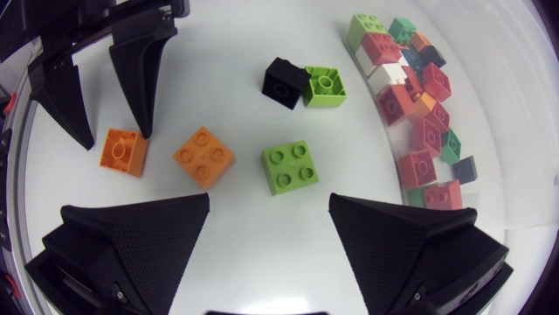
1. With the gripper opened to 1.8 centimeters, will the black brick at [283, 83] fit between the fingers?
No
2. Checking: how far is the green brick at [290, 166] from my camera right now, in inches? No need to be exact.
That's 5 inches.
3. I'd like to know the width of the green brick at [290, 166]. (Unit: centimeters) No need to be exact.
Close to 3 centimeters.
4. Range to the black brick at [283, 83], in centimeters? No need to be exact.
Depth: 14 centimeters.
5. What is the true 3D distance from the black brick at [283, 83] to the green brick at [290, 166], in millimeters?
My estimate is 61 millimeters.
